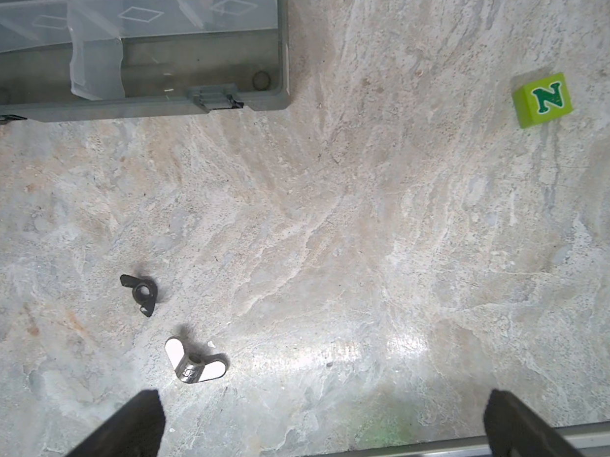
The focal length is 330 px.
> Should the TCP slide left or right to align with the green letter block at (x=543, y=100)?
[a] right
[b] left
[a]
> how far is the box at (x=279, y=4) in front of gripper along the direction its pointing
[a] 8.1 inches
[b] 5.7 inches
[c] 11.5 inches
[a]
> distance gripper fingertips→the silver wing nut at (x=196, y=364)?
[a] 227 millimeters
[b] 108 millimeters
[a]
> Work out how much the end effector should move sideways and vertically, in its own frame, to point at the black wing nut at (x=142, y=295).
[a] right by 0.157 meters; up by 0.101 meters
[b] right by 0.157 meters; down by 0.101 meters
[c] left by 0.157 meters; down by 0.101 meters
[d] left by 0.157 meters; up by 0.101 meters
[c]
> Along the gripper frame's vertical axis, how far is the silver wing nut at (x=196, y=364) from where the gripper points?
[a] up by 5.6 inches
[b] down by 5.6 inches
[b]
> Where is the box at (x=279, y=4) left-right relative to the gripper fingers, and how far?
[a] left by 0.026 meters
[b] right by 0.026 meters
[a]
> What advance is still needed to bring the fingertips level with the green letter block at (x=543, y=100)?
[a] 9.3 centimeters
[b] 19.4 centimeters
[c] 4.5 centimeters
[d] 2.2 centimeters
[b]
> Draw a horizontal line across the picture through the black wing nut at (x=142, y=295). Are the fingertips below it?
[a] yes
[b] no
[a]
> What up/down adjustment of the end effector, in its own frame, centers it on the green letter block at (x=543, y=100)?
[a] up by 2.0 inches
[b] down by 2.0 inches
[a]
